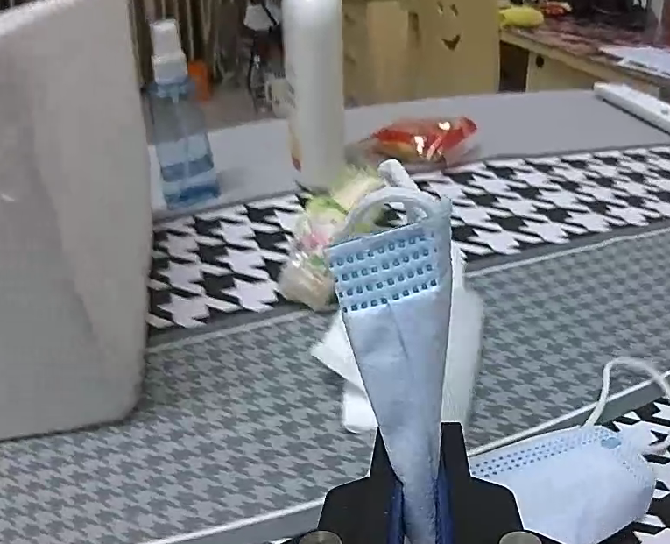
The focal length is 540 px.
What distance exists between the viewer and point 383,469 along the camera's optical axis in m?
0.10

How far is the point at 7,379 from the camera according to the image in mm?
187

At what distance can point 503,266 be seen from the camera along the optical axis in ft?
0.95

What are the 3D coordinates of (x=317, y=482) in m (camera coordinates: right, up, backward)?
(-0.008, -0.076, -0.186)

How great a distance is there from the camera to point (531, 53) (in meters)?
0.96

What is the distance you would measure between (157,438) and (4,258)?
0.310ft

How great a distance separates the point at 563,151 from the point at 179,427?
1.231 ft

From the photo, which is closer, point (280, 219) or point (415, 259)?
point (415, 259)

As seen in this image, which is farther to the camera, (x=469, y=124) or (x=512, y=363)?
(x=469, y=124)

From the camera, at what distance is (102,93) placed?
21.6 centimetres

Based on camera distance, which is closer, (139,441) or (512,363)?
(139,441)

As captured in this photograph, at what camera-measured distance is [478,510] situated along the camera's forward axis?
0.268ft

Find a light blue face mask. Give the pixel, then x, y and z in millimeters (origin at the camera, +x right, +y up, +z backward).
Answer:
(400, 339), at (11, -11, -90)

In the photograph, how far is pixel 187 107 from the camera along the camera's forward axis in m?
0.34

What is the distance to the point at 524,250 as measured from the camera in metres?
0.30

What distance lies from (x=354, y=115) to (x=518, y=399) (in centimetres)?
36.4

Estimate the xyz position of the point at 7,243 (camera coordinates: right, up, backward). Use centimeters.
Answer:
(-11.1, 1.1, -15.7)

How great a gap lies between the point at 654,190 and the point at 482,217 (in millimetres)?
157
